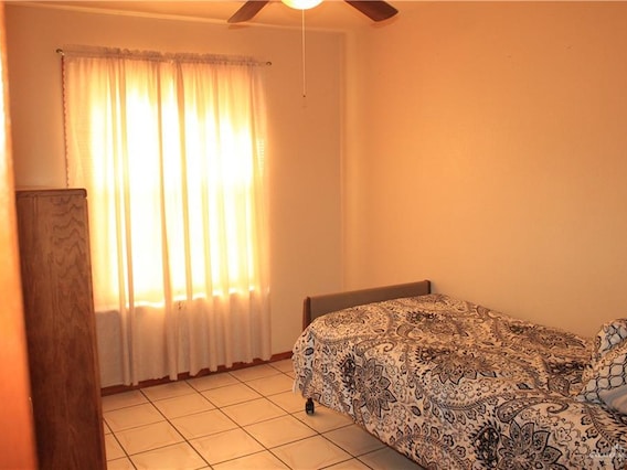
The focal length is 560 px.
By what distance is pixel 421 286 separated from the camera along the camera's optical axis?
400cm

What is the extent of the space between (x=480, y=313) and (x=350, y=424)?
1.05 meters

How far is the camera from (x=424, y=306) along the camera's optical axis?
11.8 feet

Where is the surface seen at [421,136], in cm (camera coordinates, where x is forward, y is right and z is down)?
(404, 77, -71)

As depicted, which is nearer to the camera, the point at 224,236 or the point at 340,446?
the point at 340,446

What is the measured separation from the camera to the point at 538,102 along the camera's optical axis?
10.5ft

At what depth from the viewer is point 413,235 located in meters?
4.19

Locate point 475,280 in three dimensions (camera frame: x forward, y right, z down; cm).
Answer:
(370, 106, 30)

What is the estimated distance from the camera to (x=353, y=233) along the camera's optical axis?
4800mm

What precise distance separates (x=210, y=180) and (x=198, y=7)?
3.91 ft

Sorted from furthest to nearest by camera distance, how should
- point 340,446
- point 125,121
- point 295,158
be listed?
1. point 295,158
2. point 125,121
3. point 340,446

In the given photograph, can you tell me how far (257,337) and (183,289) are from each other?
75 cm

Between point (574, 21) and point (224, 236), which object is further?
point (224, 236)

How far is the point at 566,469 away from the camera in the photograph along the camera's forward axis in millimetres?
1942

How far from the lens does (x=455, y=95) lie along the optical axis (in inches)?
147

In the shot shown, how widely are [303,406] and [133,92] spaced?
2430 mm

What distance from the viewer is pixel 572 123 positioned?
3.03 metres

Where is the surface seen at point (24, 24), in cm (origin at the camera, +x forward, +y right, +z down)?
(351, -183, -133)

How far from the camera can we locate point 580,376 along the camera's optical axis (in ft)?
7.95

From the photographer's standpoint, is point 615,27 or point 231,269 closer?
point 615,27

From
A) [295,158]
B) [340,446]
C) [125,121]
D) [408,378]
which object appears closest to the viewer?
[408,378]

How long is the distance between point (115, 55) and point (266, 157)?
1308 millimetres

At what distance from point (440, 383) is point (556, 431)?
0.57m
